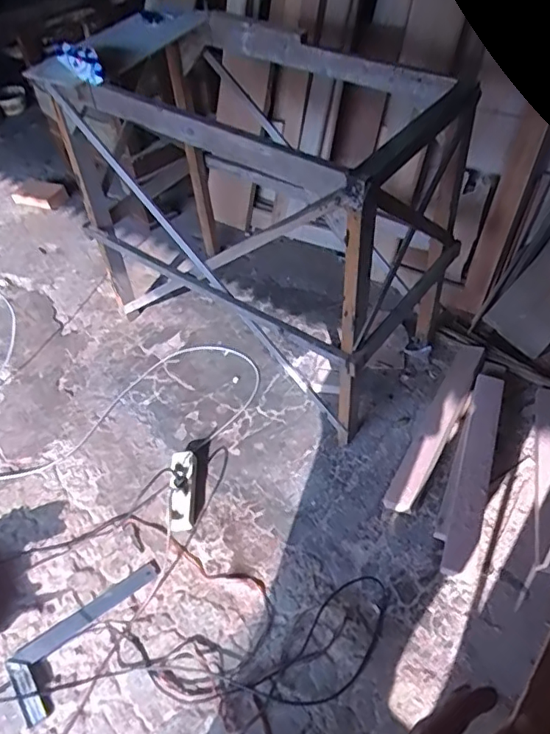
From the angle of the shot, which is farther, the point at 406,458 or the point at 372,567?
the point at 406,458

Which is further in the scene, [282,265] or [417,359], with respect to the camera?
[282,265]

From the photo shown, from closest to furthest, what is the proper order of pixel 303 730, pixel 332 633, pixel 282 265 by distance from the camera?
pixel 303 730 < pixel 332 633 < pixel 282 265

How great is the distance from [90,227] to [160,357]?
1.430ft

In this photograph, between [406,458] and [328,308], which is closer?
[406,458]

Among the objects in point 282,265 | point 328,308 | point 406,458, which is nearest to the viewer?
point 406,458

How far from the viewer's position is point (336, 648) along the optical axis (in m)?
1.181

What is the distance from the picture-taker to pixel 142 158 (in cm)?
204.4

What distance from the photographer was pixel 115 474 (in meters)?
1.496

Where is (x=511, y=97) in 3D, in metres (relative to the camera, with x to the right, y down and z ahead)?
(0.759, -0.863, 1.795)

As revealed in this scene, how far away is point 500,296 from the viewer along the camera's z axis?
1.738m

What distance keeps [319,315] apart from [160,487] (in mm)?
751

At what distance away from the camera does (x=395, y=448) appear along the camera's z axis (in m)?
1.493

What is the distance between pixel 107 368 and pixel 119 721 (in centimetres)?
97.4

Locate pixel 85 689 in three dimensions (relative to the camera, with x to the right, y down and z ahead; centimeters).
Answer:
(-39.3, 67.0, 116.6)

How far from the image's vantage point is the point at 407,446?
1479 millimetres

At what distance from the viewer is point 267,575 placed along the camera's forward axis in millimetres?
1299

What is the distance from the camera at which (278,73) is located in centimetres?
190.8

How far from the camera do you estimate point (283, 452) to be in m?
1.518

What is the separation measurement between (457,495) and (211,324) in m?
0.937

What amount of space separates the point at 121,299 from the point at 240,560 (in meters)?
0.923

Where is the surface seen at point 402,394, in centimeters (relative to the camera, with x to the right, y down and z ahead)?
(36.9, 8.0, 161.1)

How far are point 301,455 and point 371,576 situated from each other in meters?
0.368
